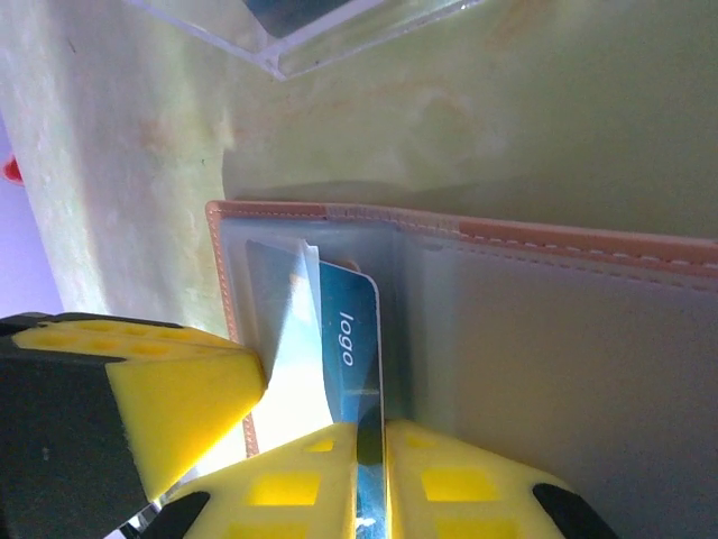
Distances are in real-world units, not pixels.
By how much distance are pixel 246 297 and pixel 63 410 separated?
53 mm

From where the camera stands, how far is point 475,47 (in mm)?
71

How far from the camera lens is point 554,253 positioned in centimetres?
6.9

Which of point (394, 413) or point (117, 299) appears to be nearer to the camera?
point (394, 413)

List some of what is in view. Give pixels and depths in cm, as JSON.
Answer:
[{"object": "blue credit card", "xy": [349, 326], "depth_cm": 9.0}]

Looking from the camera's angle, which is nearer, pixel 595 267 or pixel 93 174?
pixel 595 267

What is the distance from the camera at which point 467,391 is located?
0.285 ft

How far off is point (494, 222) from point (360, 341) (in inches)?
1.37

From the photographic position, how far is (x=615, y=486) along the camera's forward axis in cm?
7.2

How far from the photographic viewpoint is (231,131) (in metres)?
0.132

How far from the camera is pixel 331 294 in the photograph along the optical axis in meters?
0.093

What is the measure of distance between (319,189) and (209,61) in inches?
2.33

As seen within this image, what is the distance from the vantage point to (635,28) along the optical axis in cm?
5.5

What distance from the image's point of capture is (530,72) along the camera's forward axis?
66 millimetres

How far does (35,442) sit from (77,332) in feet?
0.111

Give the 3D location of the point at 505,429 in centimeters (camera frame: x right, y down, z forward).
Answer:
(2.7, 3.1, 8.3)

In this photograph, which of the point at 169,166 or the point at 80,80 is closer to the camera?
the point at 169,166

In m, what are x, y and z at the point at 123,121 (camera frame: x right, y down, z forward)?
(-0.108, -0.067, 0.195)
